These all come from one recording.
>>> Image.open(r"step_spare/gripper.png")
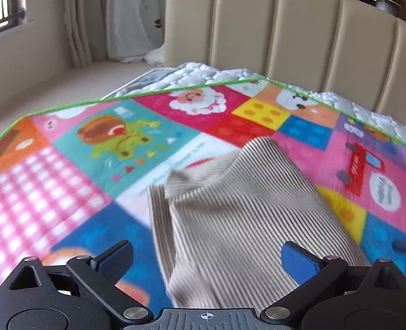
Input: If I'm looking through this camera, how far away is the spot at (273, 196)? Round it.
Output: 25 cm
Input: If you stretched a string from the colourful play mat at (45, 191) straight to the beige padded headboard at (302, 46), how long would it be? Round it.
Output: 71 cm
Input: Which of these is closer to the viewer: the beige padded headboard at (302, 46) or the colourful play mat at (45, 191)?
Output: The colourful play mat
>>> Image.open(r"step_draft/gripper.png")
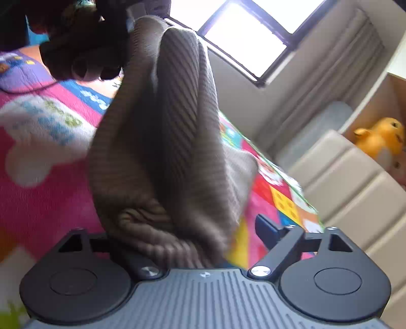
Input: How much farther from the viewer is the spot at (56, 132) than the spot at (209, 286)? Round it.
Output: 9 cm
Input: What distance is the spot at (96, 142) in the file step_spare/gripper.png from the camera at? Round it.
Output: 37 cm
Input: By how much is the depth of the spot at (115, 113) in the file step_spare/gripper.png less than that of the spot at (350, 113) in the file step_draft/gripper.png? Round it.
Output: 69 cm
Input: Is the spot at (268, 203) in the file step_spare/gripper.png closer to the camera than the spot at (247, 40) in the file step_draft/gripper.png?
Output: Yes
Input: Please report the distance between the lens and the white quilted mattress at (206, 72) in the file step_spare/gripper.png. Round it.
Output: 67 cm
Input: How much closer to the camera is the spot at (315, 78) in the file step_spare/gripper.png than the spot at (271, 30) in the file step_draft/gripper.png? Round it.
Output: 50 cm
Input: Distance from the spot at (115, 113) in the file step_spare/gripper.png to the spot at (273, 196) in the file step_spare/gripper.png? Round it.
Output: 33 cm
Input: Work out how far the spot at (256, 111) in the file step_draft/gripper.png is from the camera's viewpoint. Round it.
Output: 147 cm
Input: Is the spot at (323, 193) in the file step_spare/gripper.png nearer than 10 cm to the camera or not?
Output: No
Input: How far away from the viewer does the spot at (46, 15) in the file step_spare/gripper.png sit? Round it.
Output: 89 cm
